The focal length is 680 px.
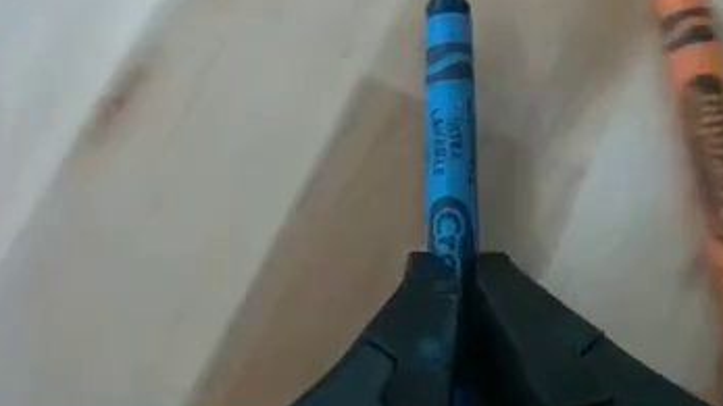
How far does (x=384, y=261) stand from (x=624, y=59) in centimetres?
5.7

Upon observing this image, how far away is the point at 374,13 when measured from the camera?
0.415ft

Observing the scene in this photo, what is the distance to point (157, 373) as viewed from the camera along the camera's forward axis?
0.391 feet

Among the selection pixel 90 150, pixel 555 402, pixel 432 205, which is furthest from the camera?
pixel 90 150

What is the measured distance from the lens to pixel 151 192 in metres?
0.126

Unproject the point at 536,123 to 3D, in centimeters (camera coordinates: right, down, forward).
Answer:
(3.1, -1.4, 11.9)

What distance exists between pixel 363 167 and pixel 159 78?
43mm

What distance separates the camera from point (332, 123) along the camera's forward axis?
0.123 metres

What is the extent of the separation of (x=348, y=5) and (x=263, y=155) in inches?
1.30

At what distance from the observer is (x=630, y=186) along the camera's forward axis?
0.375 feet

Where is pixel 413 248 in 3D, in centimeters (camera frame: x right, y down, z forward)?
(0.9, 0.8, 11.7)

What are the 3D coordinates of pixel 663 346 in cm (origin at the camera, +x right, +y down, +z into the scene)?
(5.0, 2.4, 10.9)

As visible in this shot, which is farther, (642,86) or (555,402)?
(642,86)

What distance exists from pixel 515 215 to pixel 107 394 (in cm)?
7.7

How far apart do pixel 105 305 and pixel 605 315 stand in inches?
3.41

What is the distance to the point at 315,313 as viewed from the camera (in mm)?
117

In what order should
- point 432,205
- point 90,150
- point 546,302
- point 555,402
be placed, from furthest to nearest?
point 90,150 → point 432,205 → point 546,302 → point 555,402

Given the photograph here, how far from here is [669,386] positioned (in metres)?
0.064

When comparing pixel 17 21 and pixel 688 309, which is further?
pixel 17 21

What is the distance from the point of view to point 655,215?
0.371 feet

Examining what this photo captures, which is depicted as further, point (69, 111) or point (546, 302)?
point (69, 111)

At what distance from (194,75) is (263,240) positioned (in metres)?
0.035

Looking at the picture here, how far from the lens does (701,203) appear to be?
110mm
